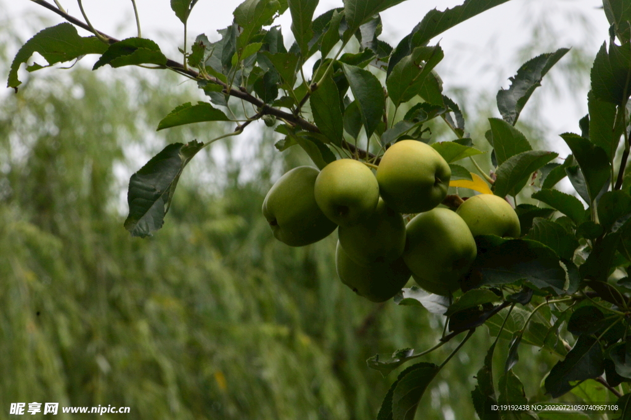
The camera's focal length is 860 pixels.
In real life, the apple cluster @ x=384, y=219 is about 216 millimetres long.
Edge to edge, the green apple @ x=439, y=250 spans 62 millimetres.
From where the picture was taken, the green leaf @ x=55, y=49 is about 733 millimetres away.
